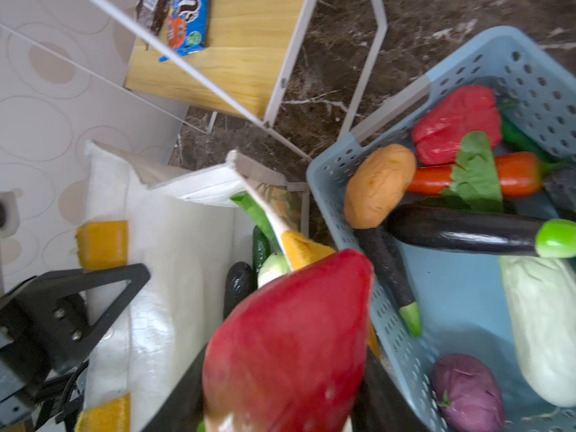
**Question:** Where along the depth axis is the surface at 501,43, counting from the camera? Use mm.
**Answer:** 206 millimetres

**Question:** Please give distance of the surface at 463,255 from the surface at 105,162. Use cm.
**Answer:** 35.5 centimetres

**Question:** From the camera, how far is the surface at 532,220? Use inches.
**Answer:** 7.6 inches

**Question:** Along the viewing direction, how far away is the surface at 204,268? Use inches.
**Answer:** 12.5 inches

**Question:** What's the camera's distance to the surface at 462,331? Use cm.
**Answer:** 25.5 centimetres

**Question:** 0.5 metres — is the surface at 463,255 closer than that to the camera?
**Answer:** yes

